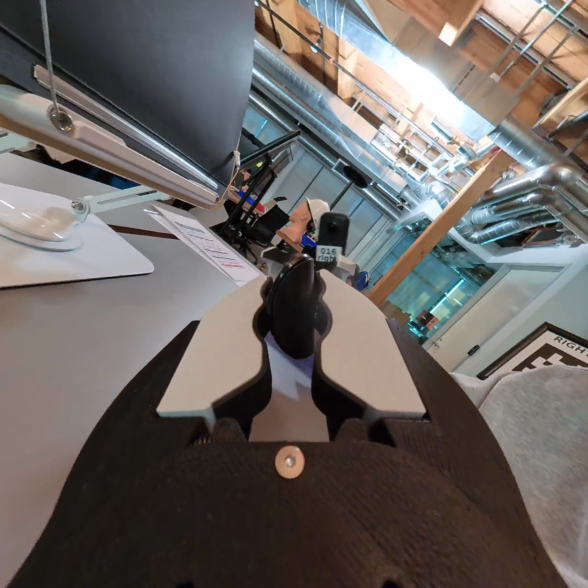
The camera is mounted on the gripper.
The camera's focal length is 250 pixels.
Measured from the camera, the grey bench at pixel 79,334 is 202 mm away.
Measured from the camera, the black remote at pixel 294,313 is 108 mm away.
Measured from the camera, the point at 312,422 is 319 mm away.
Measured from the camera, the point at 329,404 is 72 mm away.
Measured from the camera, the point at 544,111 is 2404 mm away.
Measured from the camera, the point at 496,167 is 2588 mm away.
